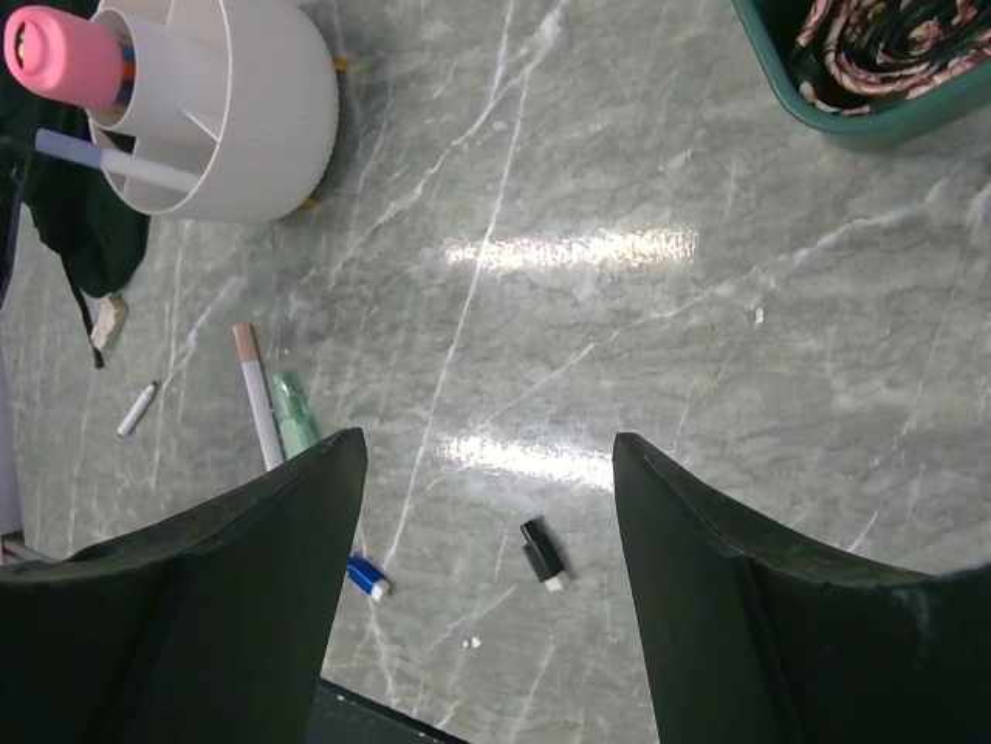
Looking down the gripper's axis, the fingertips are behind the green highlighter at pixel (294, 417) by 17 cm.
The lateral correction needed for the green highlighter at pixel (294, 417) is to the left.
